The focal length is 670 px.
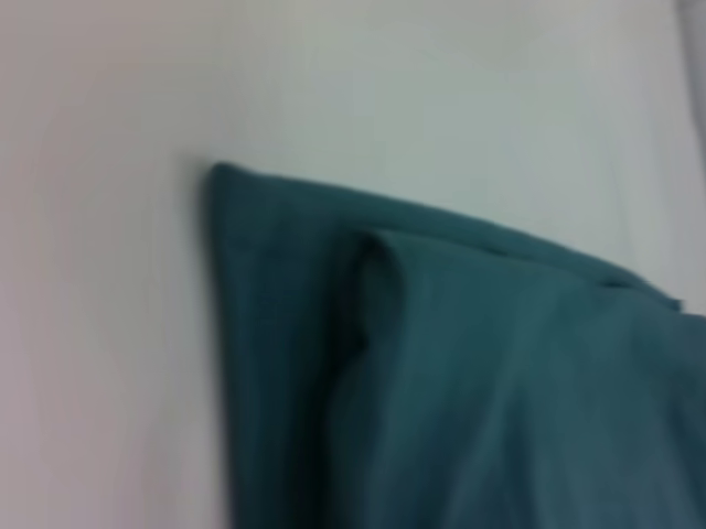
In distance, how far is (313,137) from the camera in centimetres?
22.3

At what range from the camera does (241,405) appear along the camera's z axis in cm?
18.0

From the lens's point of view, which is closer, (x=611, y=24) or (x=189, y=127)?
(x=189, y=127)

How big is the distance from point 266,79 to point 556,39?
1.007 feet

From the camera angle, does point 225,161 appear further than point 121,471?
Yes

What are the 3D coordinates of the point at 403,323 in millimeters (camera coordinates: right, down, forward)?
(19, 18, 222)

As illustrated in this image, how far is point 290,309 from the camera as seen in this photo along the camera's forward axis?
20.1cm

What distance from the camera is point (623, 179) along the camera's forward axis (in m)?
0.531

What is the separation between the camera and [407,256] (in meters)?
0.233

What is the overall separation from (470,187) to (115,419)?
206 mm

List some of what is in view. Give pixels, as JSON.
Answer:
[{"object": "shirt", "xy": [463, 386]}]

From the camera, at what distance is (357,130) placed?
24.4 cm

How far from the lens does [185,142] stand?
7.07 inches

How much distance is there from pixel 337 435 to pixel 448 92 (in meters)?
0.174

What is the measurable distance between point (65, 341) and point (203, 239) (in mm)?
48

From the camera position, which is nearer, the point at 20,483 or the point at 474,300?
the point at 20,483

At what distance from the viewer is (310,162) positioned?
0.720 ft

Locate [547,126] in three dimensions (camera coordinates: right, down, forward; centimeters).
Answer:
(12.3, -8.7, 41.0)
